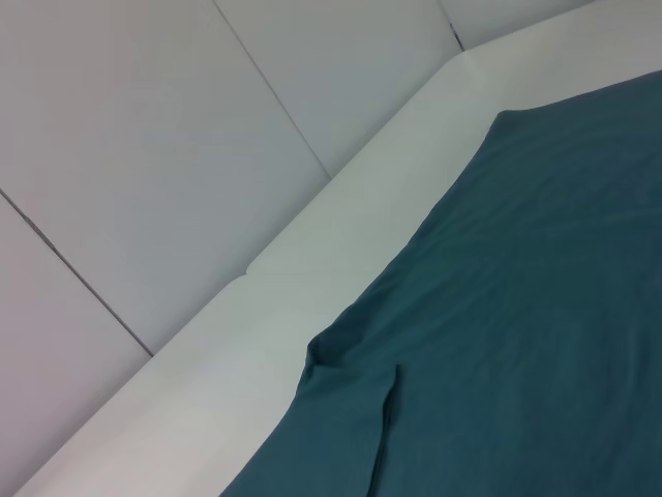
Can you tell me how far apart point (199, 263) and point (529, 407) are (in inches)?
22.80

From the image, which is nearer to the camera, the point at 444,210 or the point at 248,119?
the point at 444,210

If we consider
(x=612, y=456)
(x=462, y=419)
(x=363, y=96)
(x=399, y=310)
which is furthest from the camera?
(x=363, y=96)

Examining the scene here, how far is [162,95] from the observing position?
32.17 inches

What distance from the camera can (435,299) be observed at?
517mm

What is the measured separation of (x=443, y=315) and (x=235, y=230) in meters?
0.464

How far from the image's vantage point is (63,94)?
0.744 metres

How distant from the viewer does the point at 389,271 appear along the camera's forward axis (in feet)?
1.968

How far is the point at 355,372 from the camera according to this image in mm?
492

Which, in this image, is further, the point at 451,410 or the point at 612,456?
the point at 451,410

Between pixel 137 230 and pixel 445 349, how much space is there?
49.2cm

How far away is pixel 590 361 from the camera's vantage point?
1.208 feet

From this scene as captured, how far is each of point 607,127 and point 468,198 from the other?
5.58 inches

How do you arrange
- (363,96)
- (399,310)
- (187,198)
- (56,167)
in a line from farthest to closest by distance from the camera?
1. (363,96)
2. (187,198)
3. (56,167)
4. (399,310)

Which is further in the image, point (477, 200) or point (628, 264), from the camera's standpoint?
point (477, 200)

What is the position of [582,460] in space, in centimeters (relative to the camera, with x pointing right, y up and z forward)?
(12.4, -10.5, 31.9)

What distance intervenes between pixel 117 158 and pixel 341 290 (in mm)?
351

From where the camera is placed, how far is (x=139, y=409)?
0.694 meters

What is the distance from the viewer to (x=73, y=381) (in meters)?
0.765

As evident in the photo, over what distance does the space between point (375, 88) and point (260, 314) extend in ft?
1.616

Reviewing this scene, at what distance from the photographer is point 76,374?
766 mm

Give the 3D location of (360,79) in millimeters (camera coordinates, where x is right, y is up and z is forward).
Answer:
(39, 277, 1013)

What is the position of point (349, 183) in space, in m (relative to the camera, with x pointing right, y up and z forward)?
(0.018, 0.097, 0.902)
